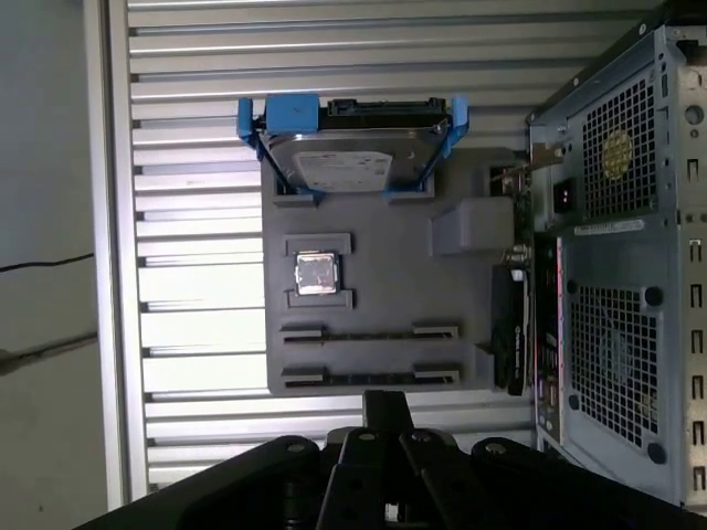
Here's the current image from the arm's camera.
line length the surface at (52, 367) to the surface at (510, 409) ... 1273 mm
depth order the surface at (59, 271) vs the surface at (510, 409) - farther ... the surface at (59, 271)
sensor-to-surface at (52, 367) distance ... 1191 mm
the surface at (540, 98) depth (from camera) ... 377 mm
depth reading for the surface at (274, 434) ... 379 mm
